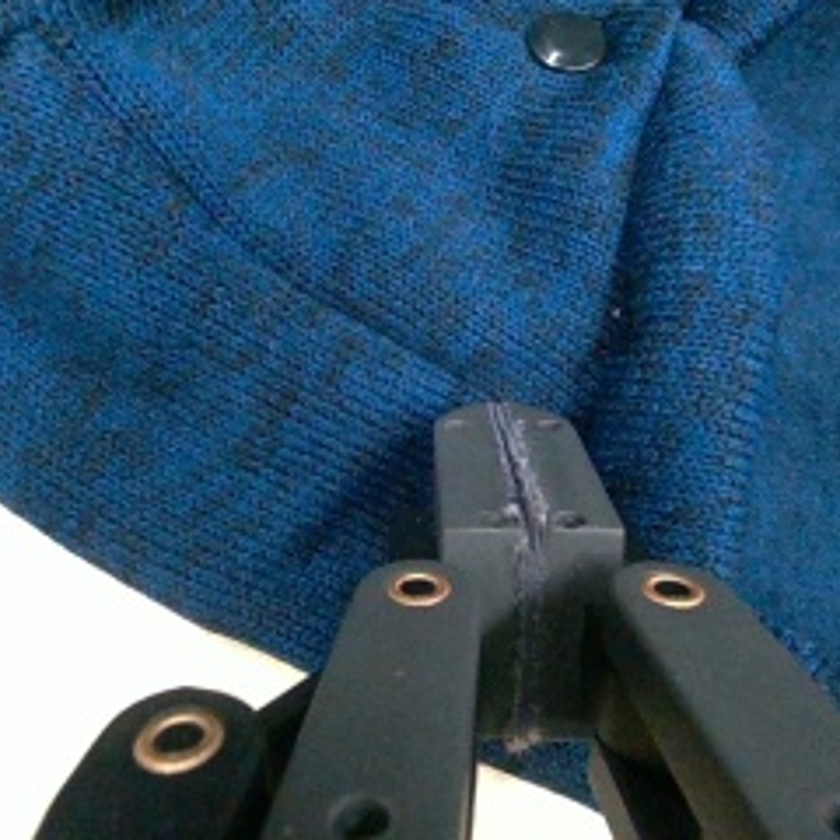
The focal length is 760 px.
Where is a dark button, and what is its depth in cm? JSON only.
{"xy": [568, 36], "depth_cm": 13.2}
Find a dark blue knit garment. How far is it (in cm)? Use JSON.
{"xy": [176, 236], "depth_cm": 10.1}
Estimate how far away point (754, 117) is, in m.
0.12
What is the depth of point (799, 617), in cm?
9.8
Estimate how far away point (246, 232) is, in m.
0.10
